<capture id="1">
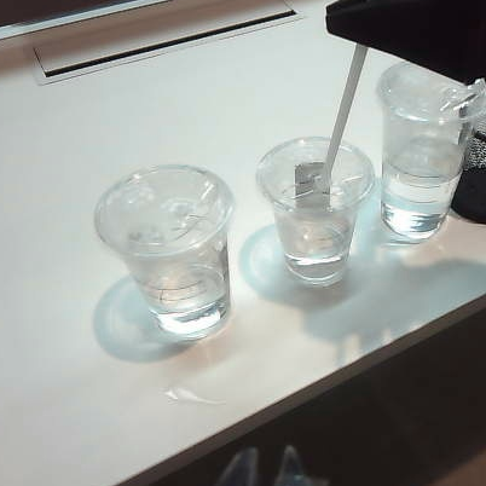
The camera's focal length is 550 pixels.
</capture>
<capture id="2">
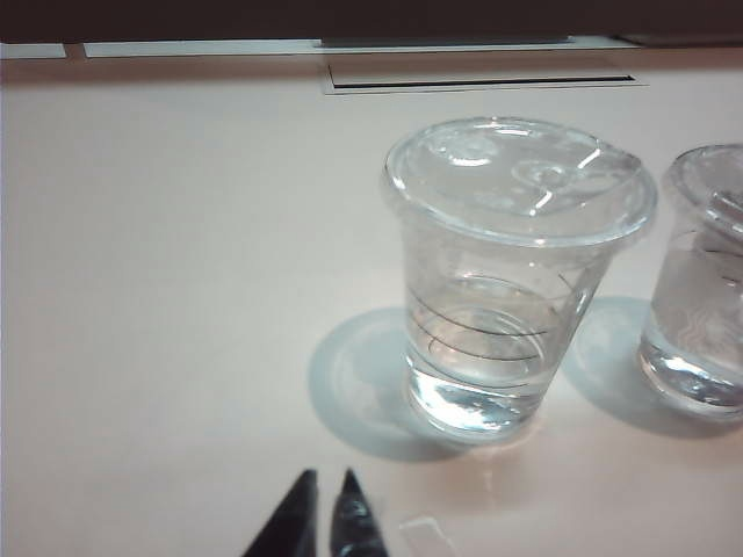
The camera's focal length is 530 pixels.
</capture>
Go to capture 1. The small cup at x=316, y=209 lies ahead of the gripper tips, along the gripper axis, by 32 centimeters.
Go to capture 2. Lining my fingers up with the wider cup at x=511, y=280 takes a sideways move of 5 centimeters to the right.
